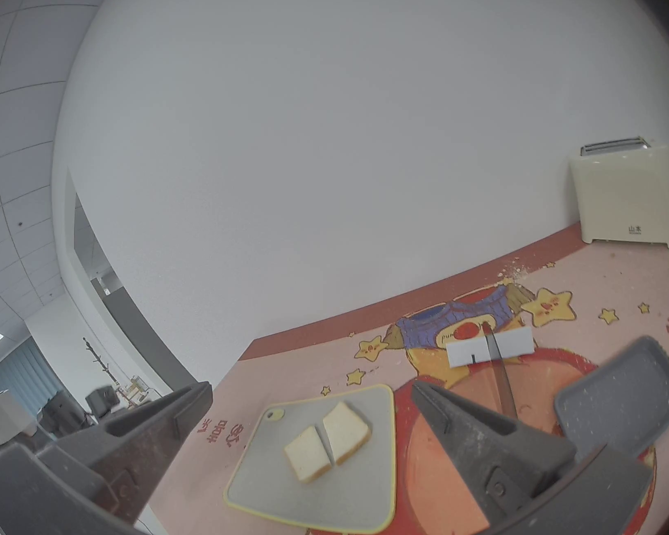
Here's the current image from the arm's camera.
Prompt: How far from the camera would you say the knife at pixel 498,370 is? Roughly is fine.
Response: 15 cm

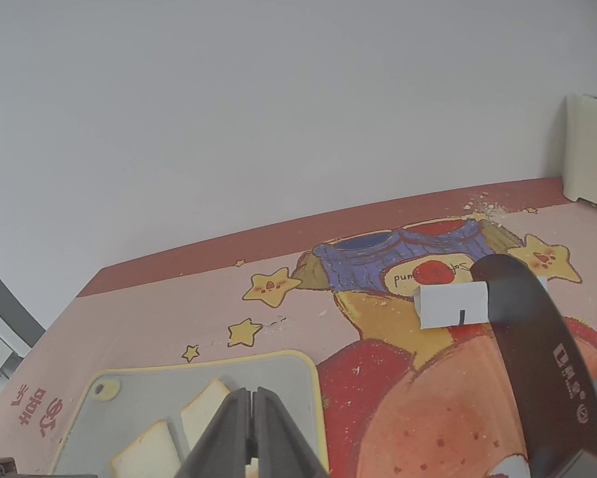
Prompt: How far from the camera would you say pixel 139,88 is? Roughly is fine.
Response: 29 cm

